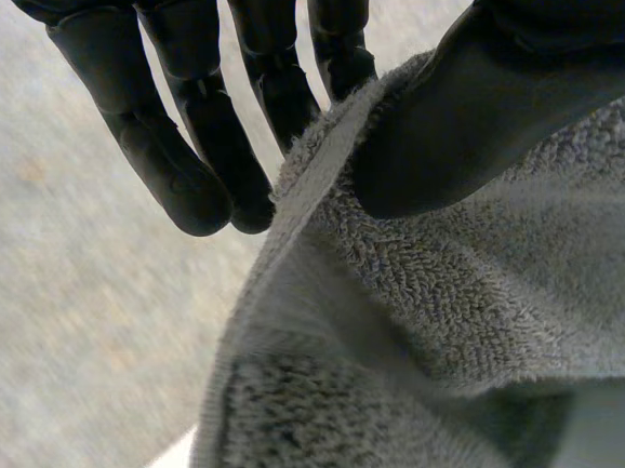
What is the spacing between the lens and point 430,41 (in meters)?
0.762

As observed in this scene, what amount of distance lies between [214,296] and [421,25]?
23.23 inches

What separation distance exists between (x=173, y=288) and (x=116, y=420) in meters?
0.192

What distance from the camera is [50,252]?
544mm

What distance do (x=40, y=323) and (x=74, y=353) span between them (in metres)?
0.057

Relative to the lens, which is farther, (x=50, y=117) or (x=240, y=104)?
(x=240, y=104)

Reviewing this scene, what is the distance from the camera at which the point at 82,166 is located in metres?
0.559

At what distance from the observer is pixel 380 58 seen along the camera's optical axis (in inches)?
28.48

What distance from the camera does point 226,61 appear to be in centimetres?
63.0

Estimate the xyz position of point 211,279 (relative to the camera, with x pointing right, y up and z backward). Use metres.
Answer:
(-0.147, -0.066, -0.620)

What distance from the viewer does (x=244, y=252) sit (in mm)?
638

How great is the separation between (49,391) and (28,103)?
14.48 inches

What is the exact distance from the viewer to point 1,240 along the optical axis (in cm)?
52.5

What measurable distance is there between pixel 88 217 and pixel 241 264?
0.215m

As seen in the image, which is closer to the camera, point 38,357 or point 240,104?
point 38,357

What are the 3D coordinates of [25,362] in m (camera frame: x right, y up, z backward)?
(-0.361, -0.162, -0.534)

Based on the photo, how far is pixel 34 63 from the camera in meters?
0.538

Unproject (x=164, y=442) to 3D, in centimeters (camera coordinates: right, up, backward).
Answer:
(-20.7, -29.4, -59.5)

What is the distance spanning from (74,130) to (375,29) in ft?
1.633

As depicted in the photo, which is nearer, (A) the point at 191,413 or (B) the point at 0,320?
(B) the point at 0,320

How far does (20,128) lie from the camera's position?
532 millimetres
